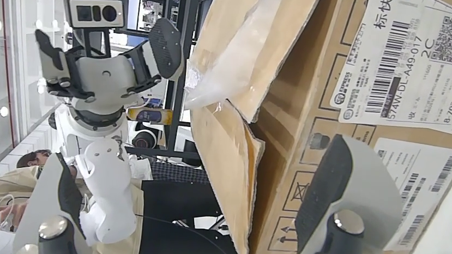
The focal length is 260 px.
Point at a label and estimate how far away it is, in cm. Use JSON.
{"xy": [421, 64], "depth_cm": 16.1}
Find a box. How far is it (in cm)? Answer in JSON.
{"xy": [365, 36], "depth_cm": 14.8}
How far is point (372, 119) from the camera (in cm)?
17.1
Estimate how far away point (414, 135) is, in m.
0.182
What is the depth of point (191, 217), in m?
1.048
